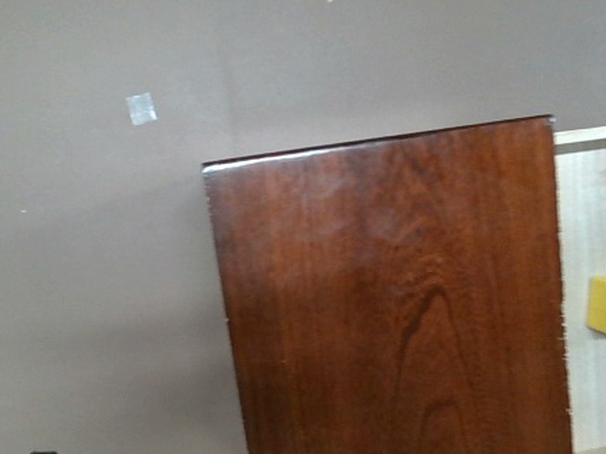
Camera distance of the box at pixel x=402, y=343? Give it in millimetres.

~406 millimetres

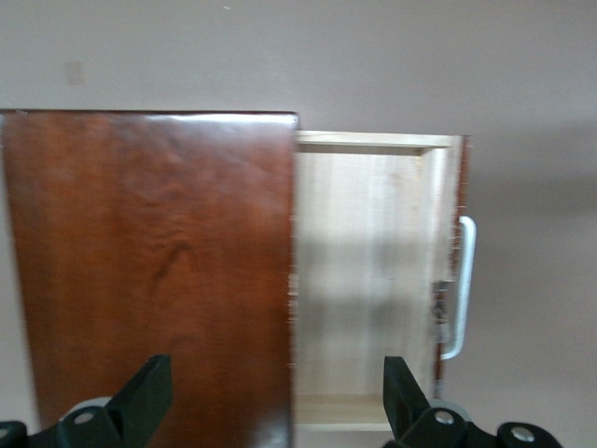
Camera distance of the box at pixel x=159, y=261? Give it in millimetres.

~326 millimetres

